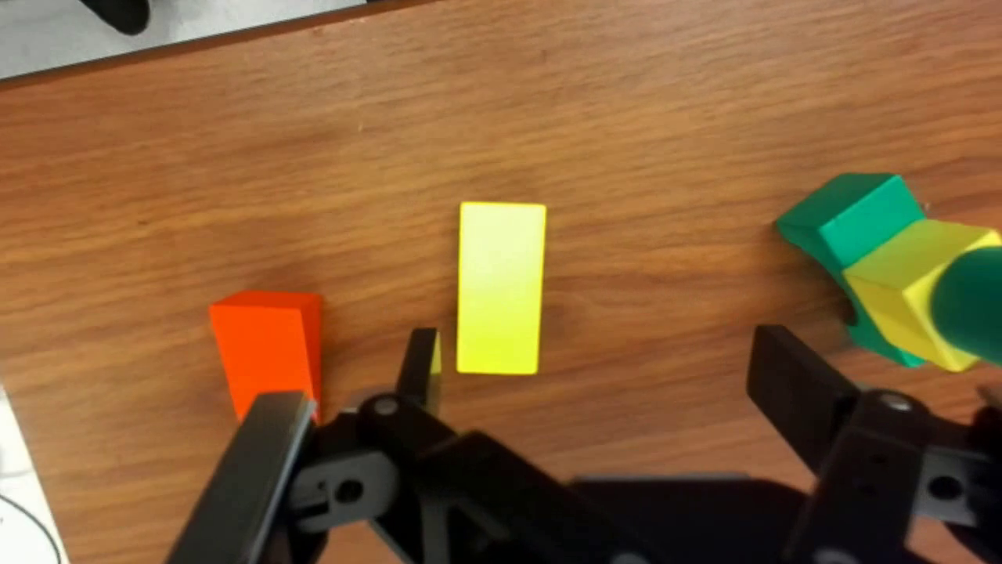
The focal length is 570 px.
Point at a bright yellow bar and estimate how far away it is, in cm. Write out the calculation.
Pixel: (502, 228)
Opposite edges: (497, 374), (503, 203)
Size in pixels = √((503 - 497)² + (374 - 203)²) = 171 px
Actual size ≈ 5.9 cm
Depth = focal length · actual size / size in pixels = 570 · 5.9 / 171 = 19.7 cm
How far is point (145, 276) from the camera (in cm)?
20.8
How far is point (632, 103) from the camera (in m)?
0.196
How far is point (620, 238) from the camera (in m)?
0.205
